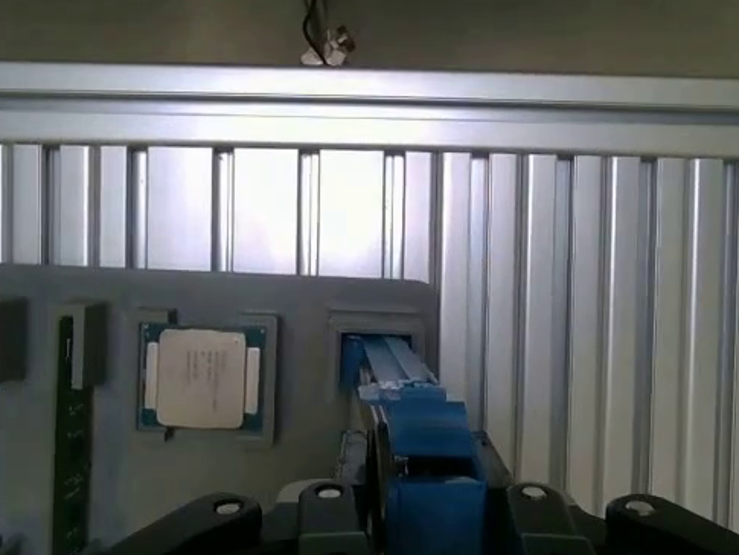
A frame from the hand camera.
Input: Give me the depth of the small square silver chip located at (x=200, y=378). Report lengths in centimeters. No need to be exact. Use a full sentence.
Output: In this image, the depth of the small square silver chip located at (x=200, y=378) is roughly 26 cm.
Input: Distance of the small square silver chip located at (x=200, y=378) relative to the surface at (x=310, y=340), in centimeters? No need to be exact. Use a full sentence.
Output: The estimated distance from the small square silver chip located at (x=200, y=378) to the surface at (x=310, y=340) is 5 cm.
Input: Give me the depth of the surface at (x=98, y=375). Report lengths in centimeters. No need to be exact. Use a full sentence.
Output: The distance from the camera to the surface at (x=98, y=375) is 26 cm.
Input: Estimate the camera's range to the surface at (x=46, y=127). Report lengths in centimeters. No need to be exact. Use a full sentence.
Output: The z-distance from the camera to the surface at (x=46, y=127) is 27 cm.
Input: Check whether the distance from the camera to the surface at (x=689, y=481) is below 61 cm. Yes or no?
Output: yes
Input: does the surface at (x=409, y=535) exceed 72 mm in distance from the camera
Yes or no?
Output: yes
